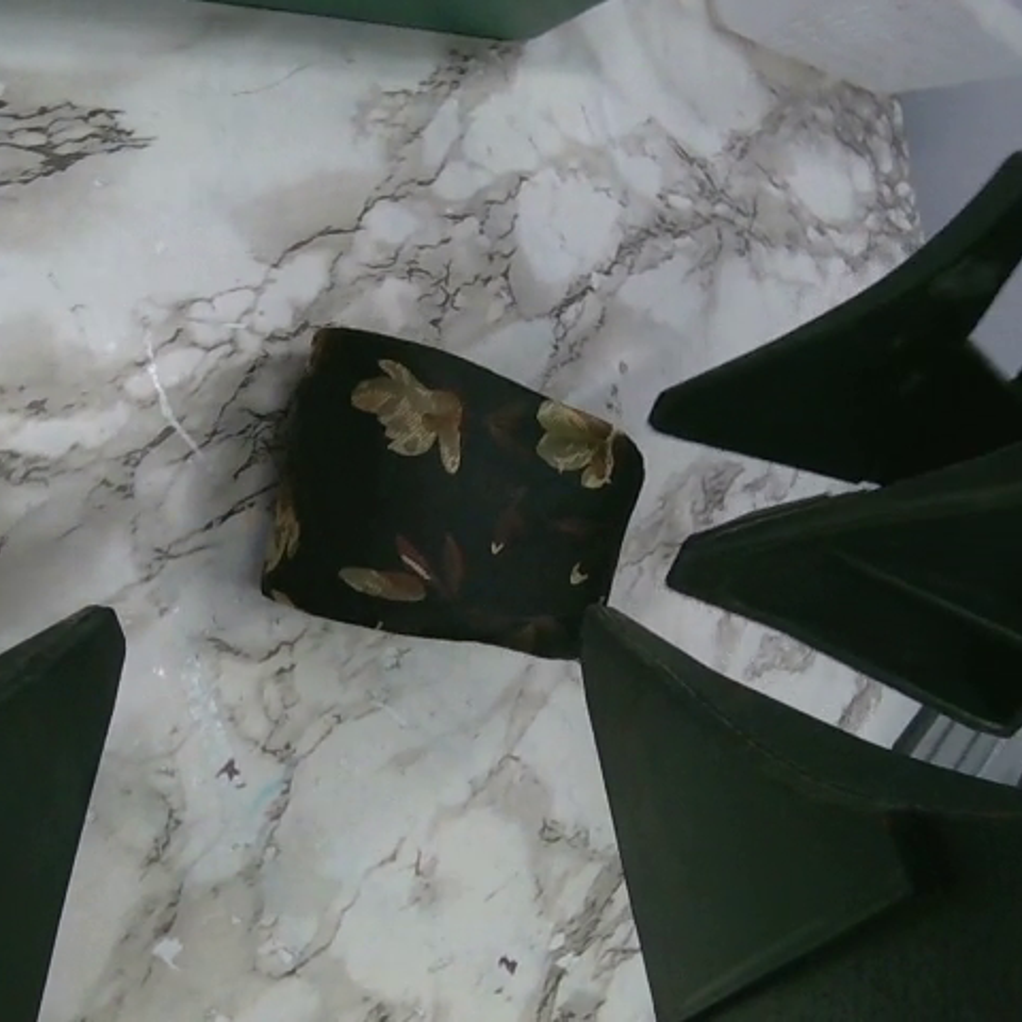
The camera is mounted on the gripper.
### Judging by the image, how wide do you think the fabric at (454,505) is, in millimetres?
approx. 93 millimetres

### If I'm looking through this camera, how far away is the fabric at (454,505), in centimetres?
approx. 20.1 centimetres

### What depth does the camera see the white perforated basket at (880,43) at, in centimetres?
approx. 41.6 centimetres

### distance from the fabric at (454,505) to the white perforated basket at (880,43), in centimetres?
approx. 39.5 centimetres

